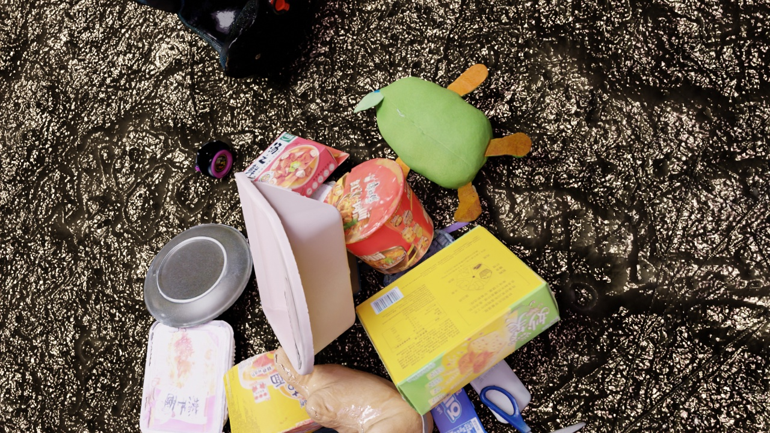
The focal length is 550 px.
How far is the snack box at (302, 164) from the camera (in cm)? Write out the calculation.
Opposite edges: (243, 172), (348, 154)
Physical size ≈ 15.6 cm
Size in the image = sqrt((348 - 243)^2 + (172 - 154)^2) = 107 px
Depth = focal length * physical size / size in the image = 550 * 15.6 / 107 = 80.2 cm
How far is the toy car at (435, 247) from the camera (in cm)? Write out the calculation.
Opposite edges: (383, 281), (452, 235)
Physical size ≈ 11.8 cm
Size in the image = sqrt((452 - 383)^2 + (281 - 235)^2) = 83 px
Depth = focal length * physical size / size in the image = 550 * 11.8 / 83 = 78.2 cm
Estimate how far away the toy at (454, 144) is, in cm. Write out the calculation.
Opposite edges: (375, 90), (474, 220)
Physical size ≈ 23.3 cm
Size in the image = sqrt((474 - 375)^2 + (220 - 90)^2) = 163 px
Depth = focal length * physical size / size in the image = 550 * 23.3 / 163 = 78.6 cm
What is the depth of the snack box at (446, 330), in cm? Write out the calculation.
Opposite edges: (389, 375), (536, 273)
Physical size ≈ 22.6 cm
Size in the image = sqrt((536 - 389)^2 + (375 - 273)^2) = 179 px
Depth = focal length * physical size / size in the image = 550 * 22.6 / 179 = 69.4 cm
